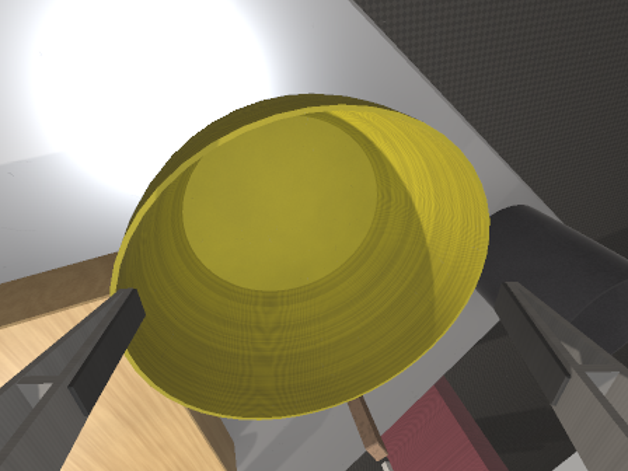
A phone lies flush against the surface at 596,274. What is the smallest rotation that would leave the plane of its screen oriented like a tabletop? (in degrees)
90

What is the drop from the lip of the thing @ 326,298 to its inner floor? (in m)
0.066

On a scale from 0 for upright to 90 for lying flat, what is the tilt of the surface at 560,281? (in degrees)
0

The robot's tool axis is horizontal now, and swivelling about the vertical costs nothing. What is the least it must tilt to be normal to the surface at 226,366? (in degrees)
9

